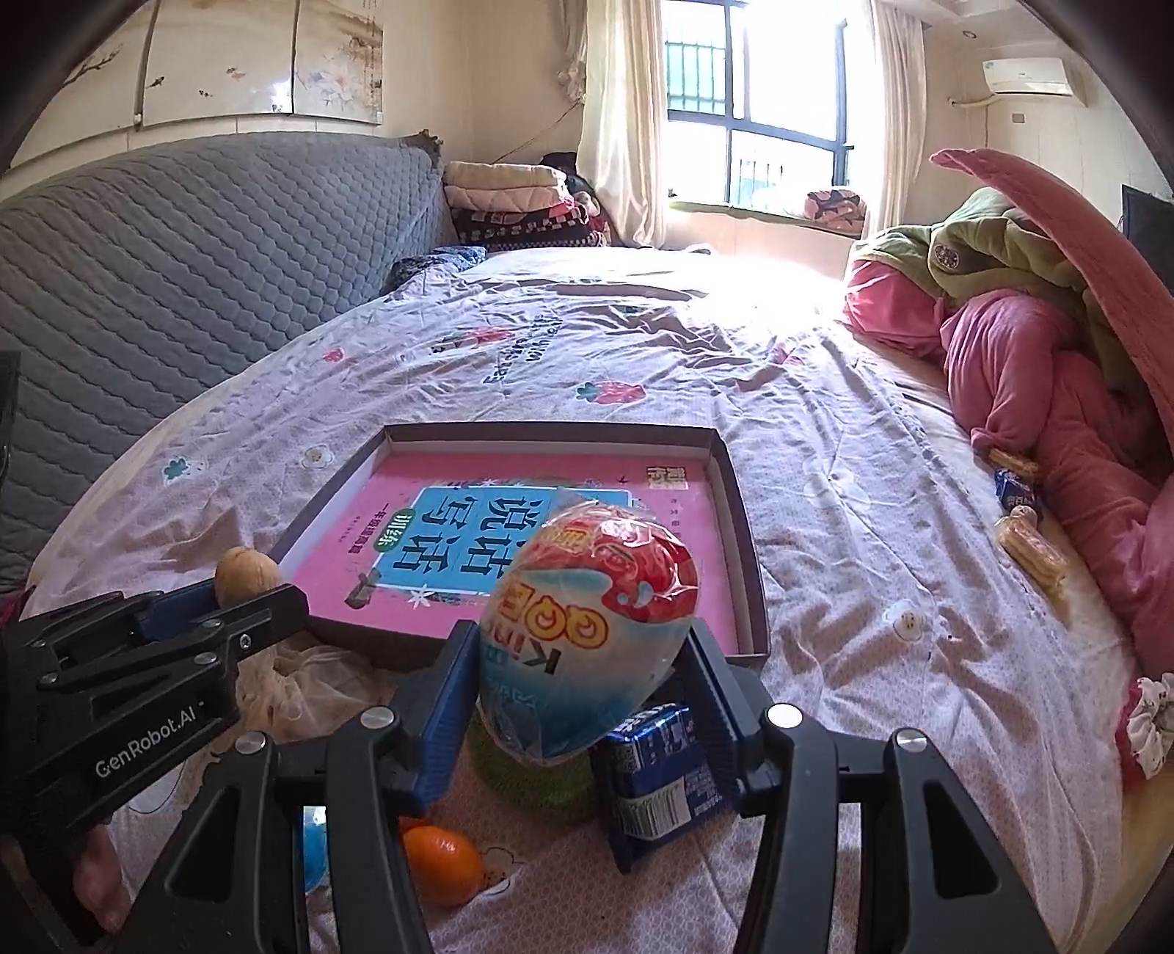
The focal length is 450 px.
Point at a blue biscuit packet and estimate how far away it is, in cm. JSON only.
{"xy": [650, 766], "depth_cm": 14.0}
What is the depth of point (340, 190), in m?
0.880
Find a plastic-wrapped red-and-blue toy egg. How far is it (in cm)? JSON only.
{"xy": [588, 617], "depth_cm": 9.3}
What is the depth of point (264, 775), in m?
0.052
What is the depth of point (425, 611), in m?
0.249
